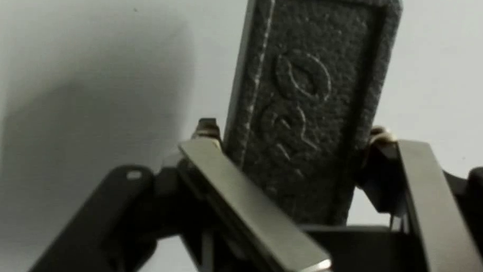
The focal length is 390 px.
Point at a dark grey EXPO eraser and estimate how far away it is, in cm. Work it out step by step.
Pixel: (320, 23)
Edges: (233, 85), (374, 112)
Size in the image = √((374 - 233)² + (112 - 85)²) = 144 px
Real size ≈ 4.9 cm
Distance from the camera = focal length · real size / size in the image = 390 · 4.9 / 144 = 13.3 cm
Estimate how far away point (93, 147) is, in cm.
20.4
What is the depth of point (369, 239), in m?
0.09
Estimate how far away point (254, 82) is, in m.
0.13
